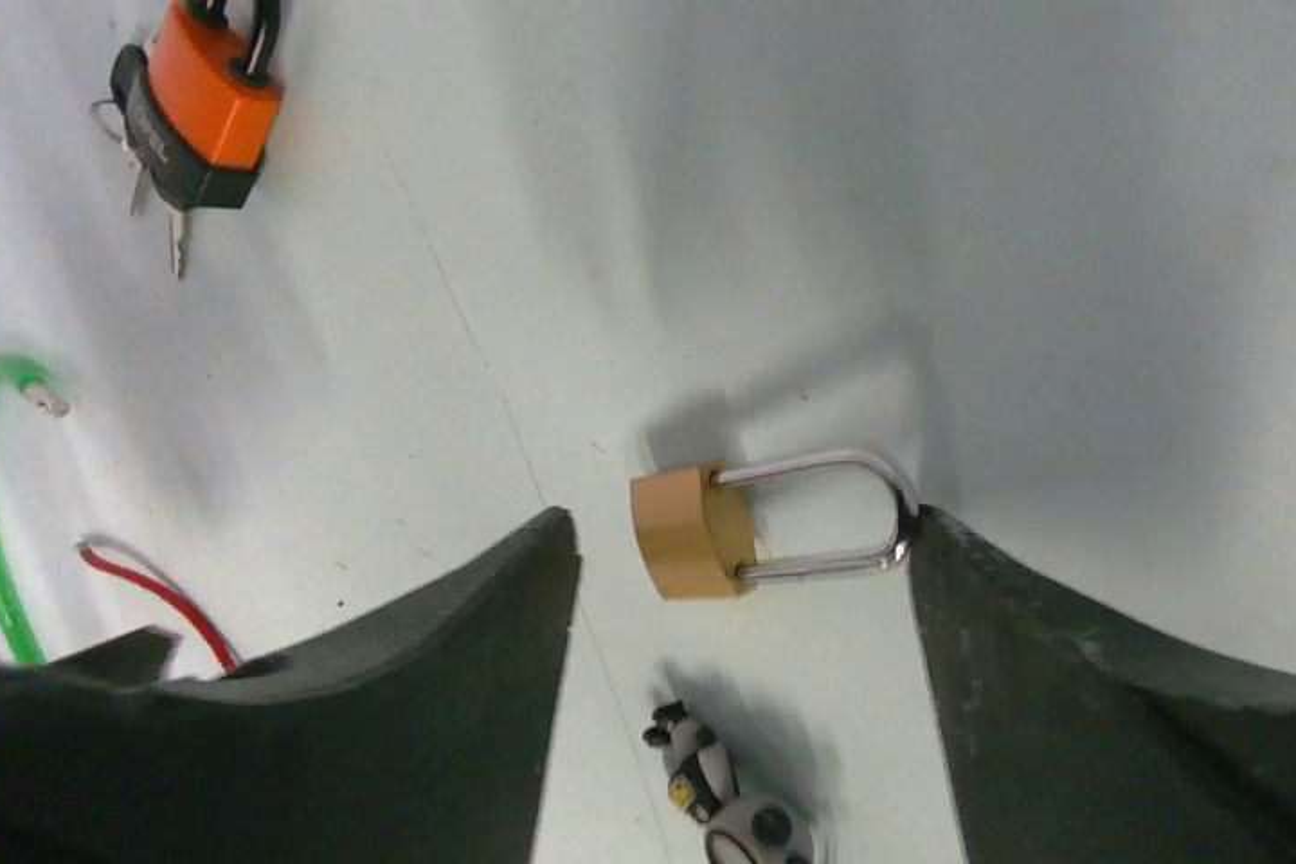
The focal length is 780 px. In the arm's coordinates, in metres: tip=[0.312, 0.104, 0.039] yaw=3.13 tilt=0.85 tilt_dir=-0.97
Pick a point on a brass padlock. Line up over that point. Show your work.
Brass padlock: at (693, 531)
Going straight down, the gripper lands at: (805, 492)
Offset right in the picture ≈ -0.020 m
Offset up in the picture ≈ -0.008 m
Picture right, in the arm's axes = (cos(yaw), sin(yaw)) = (cos(3.13), sin(3.13)) = (-1.000, 0.012)
Picture up, in the arm's axes = (-sin(yaw), cos(yaw)) = (-0.012, -1.000)
Move = offset right × picture right + offset up × picture up = -0.020 × (-1.000, 0.012) + (-0.008) × (-0.012, -1.000) = (0.020, 0.008) m
Target = tip + move = (0.312, 0.104) + (0.020, 0.008) = (0.332, 0.112) m
Distance to move = √(0.020² + 0.008²) = 0.022 m
Lined up before moving (within 0.02 m)? 0.022 ≥ 0.02, so no
